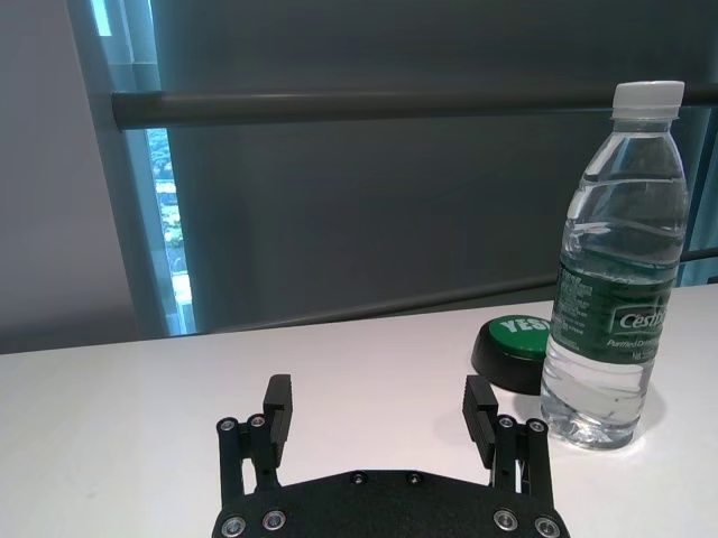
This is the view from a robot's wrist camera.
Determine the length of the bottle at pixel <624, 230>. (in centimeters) about 22.2 cm
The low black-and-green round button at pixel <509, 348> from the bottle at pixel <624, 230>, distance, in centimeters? about 13.7 cm
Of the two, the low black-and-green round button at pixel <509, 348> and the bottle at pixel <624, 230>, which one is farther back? the low black-and-green round button
